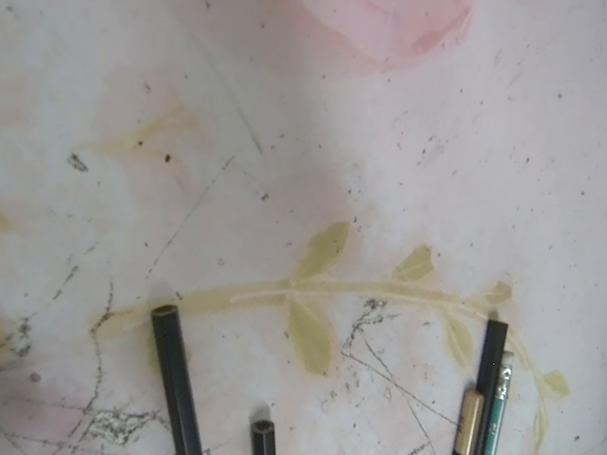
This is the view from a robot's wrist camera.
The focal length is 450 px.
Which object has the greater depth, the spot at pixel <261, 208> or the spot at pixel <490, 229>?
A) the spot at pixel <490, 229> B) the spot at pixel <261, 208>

A)

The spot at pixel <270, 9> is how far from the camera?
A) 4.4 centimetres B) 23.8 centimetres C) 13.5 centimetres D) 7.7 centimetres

C)

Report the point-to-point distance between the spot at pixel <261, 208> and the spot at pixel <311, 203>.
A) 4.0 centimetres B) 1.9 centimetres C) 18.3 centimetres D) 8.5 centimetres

B)

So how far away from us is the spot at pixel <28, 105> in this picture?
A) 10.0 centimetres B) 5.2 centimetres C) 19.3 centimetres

A)

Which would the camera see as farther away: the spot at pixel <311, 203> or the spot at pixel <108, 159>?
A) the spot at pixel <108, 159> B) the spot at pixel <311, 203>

B)

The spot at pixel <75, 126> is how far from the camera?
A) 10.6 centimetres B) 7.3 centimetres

A)

